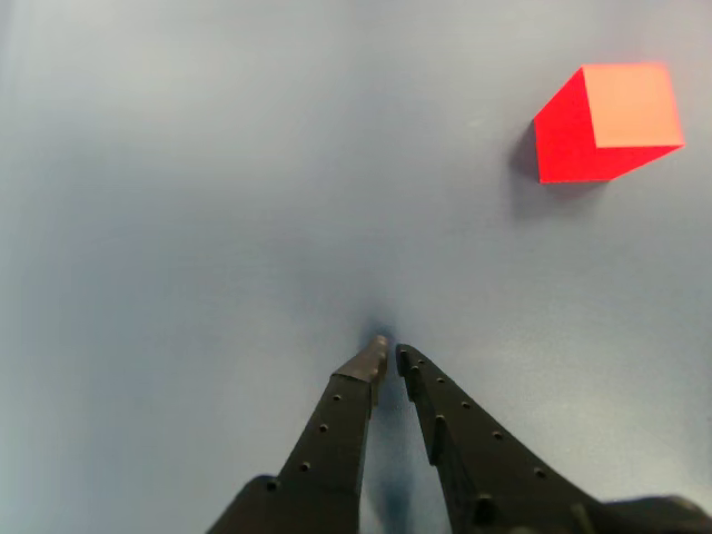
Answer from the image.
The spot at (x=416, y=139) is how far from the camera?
about 14.0 cm

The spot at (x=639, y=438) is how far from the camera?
about 11.6 cm

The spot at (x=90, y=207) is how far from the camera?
about 15.7 cm

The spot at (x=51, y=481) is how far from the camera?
about 14.4 cm

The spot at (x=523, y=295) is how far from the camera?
about 12.7 cm

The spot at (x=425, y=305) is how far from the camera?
about 13.1 cm

